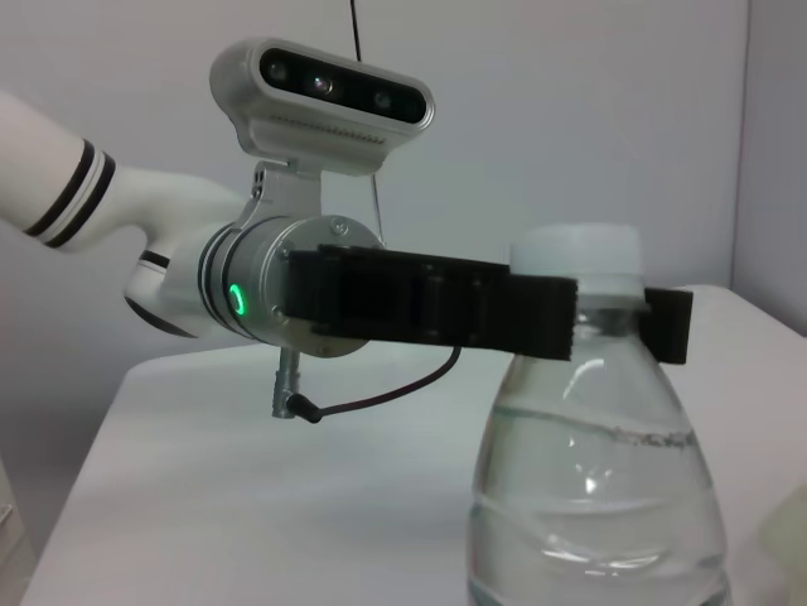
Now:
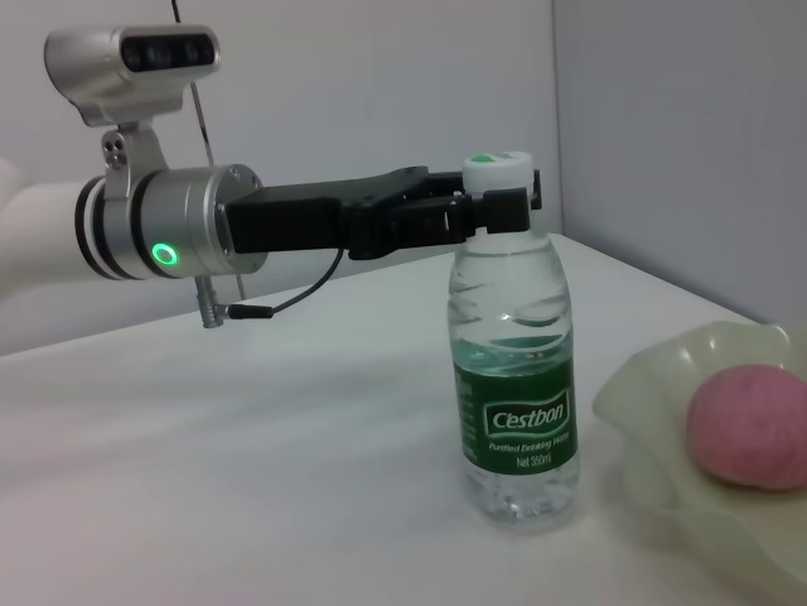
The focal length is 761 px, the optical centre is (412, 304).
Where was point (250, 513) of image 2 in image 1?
[384, 587]
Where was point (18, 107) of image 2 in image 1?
[204, 136]
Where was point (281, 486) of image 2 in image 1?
[417, 562]
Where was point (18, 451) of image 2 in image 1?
[175, 475]
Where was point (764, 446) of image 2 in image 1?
out of view
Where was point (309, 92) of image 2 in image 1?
[477, 134]
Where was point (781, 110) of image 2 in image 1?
out of view
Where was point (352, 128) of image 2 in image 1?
[516, 171]
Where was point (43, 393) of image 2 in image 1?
[201, 413]
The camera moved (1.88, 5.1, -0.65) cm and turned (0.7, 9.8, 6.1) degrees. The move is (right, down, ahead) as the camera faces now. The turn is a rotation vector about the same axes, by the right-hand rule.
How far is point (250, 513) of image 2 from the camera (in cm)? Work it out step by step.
Match in image 1: (384, 587)
Lens distortion: small
With the camera's turn undone = (384, 587) rotated by (-0.7, -9.8, -6.1) degrees = (283, 611)
Disparity in y = 611 - 513 = 98 px
Pixels from centre = 611 - 304 = 307 px
Depth = (focal length · move down - pixels from centre · move ahead) / disparity = (761 · 5.1 - 307 · (-0.65)) / 98 = (3881.1 - (-199.55)) / 98 = 4080.65 / 98 = 41.6 cm
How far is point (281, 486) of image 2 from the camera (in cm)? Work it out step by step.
Match in image 1: (417, 562)
Lens distortion: small
With the camera's turn undone = (417, 562) rotated by (-0.7, -9.8, -6.1) degrees = (314, 580)
Disparity in y = 580 - 486 = 94 px
Pixels from centre = 580 - 304 = 276 px
Depth = (focal length · move down - pixels from centre · move ahead) / disparity = (761 · 5.1 - 276 · (-0.65)) / 94 = (3881.1 - (-179.4)) / 94 = 4060.5 / 94 = 43.2 cm
